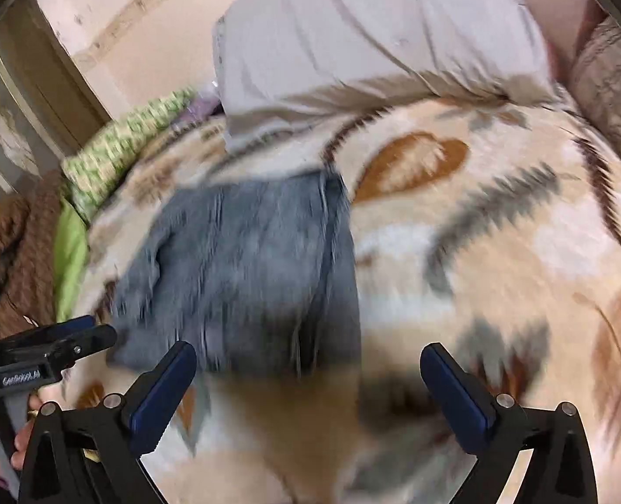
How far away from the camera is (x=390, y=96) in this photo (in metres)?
0.36

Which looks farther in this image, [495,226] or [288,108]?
[288,108]

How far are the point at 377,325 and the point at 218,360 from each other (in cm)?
11.6

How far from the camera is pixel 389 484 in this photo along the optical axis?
0.11 meters

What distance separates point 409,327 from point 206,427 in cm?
17.8

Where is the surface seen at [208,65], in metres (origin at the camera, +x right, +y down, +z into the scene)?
(-0.343, -0.643, 0.706)

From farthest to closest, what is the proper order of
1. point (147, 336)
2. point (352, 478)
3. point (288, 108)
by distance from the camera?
point (288, 108) > point (147, 336) > point (352, 478)

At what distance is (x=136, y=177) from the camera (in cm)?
53.6

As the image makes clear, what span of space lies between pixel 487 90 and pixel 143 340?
1.734ft

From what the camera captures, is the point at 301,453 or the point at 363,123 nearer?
the point at 301,453

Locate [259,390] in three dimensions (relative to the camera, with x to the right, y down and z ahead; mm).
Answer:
(-38, 104, 181)

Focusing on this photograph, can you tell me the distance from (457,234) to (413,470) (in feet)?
0.63

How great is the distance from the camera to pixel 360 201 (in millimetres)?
277

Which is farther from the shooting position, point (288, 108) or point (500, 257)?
point (288, 108)

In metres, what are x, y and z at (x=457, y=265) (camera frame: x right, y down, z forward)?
(0.120, 0.010, 0.197)

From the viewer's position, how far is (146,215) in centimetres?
41.9

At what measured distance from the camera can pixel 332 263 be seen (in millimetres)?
197

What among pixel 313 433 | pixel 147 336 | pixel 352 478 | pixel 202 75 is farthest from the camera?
pixel 202 75

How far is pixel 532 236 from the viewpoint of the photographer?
0.18 m

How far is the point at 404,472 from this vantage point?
0.383 feet

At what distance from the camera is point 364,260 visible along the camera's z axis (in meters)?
0.23

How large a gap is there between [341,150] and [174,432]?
37.3 cm

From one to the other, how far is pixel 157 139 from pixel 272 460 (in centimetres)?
71.9
